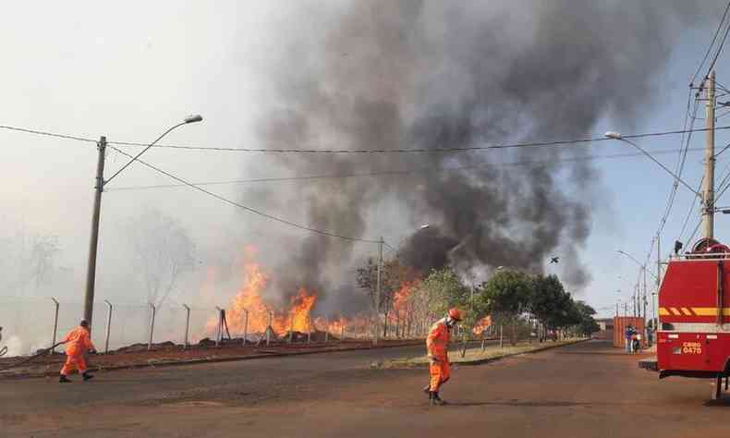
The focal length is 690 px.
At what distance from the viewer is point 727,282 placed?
38.0 feet

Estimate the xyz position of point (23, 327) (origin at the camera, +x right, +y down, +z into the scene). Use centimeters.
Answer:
(-1910, 607, 3844)

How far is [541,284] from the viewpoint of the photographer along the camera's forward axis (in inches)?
2378

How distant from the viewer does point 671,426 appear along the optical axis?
30.1 feet

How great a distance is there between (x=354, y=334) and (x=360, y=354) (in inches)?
1429

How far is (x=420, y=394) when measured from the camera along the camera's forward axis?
12992 mm

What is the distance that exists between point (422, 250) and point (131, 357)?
36054 millimetres

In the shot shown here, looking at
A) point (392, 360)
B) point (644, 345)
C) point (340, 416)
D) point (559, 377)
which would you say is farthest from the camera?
point (644, 345)

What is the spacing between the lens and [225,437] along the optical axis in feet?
25.6

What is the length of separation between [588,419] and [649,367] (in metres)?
3.71

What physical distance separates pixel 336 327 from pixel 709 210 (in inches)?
2062

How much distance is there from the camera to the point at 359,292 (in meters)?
71.3

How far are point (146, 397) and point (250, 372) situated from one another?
6.61m

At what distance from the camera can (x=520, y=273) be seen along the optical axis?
155ft

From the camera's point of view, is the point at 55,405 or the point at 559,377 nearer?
the point at 55,405

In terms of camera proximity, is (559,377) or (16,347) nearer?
(559,377)

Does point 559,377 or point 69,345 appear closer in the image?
point 69,345

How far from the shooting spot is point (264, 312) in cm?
4838

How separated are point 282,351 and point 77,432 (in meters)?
22.5

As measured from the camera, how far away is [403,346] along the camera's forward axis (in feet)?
139

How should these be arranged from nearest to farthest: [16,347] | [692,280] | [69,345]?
1. [692,280]
2. [69,345]
3. [16,347]

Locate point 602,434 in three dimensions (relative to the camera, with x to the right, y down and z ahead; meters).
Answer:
(2.90, 2.63, 8.38)

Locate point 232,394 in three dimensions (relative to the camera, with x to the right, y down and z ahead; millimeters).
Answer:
(-2462, 3252, 12758)
